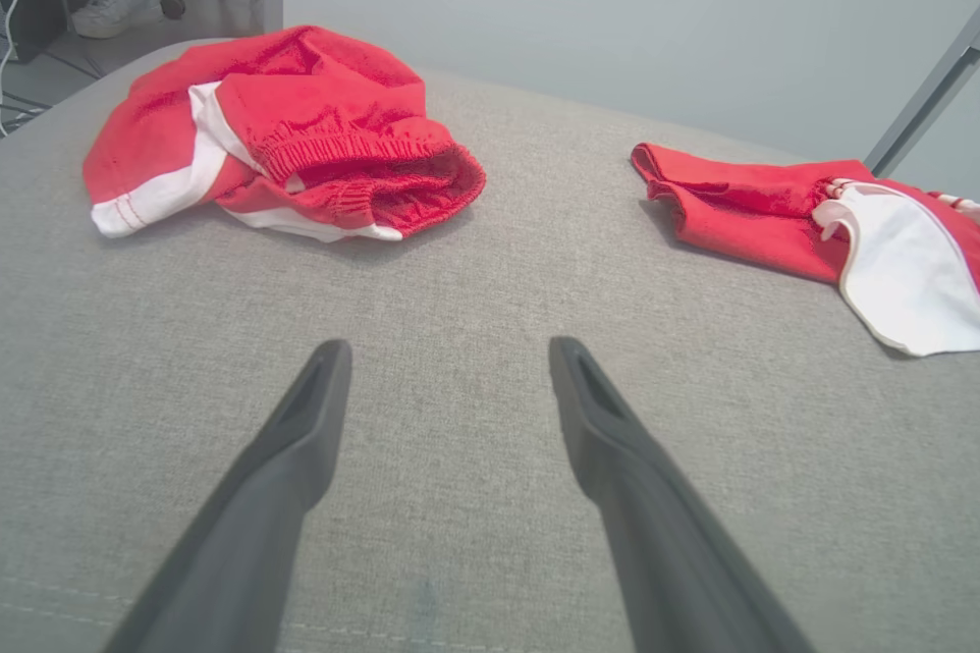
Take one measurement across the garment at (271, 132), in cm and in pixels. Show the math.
True span ≈ 17.4 cm
Opposite edges: (102, 129), (449, 136)
Span in the image = √((449 − 102)² + (136 − 129)²) = 347 px
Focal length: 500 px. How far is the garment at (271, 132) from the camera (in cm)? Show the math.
Depth = focal length × true span / span in the image = 500 × 17.4 / 347 = 25.1 cm
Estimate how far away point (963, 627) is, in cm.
18.6
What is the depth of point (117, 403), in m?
0.17
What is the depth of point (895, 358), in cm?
26.4
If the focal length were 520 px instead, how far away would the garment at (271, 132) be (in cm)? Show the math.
Depth = focal length × true span / span in the image = 520 × 17.4 / 347 = 26.1 cm
